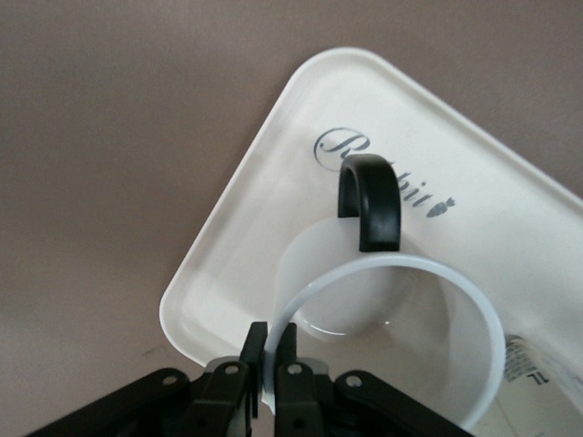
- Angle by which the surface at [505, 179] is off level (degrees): 3
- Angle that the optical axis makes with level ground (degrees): 73
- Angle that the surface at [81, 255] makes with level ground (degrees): 0
